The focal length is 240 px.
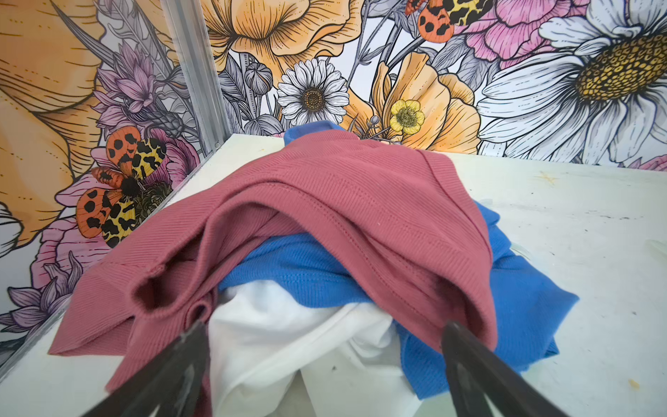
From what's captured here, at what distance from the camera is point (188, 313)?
0.377 ft

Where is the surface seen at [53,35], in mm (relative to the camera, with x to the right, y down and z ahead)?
(-265, -154, 212)

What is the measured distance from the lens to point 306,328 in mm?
117

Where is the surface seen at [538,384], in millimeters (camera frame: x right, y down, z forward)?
(146, 117, 178)

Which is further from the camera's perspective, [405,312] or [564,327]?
[564,327]

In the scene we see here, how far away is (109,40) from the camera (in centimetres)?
26.1

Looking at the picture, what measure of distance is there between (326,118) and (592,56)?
390mm

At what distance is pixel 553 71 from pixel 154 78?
57.7 centimetres

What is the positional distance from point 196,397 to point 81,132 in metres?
0.31

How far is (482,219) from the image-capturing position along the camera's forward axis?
0.501ft

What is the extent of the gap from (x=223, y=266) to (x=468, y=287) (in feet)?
0.41

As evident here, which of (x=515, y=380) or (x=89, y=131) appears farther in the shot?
(x=89, y=131)

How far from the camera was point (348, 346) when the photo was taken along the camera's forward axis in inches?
5.30

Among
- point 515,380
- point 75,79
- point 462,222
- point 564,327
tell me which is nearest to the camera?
point 515,380

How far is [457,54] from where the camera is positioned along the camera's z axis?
353 millimetres

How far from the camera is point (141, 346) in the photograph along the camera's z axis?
0.11 metres

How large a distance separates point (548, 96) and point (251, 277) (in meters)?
0.49

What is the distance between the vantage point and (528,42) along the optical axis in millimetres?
333

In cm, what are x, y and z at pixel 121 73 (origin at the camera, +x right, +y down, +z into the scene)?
(-26.1, -15.5, 28.0)

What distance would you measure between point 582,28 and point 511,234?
0.28 m

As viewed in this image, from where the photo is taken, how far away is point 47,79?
0.21m

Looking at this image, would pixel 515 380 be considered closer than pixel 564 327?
Yes

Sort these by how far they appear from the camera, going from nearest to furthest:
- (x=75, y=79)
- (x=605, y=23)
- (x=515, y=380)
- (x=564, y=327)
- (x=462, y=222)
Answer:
1. (x=515, y=380)
2. (x=462, y=222)
3. (x=564, y=327)
4. (x=75, y=79)
5. (x=605, y=23)
